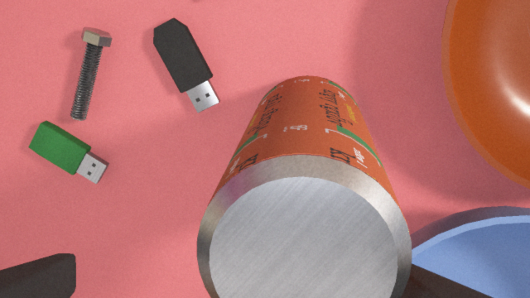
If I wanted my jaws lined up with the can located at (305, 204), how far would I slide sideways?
right 20 mm
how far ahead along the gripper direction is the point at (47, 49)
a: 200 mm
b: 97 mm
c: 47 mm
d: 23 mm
b
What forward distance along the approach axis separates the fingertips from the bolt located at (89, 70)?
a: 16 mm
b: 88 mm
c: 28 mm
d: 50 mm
b
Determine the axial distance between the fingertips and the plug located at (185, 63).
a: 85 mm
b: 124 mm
a
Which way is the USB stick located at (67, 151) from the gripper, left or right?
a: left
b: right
a
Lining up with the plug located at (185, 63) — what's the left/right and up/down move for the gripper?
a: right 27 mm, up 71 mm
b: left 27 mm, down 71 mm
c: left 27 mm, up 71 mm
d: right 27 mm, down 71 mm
c
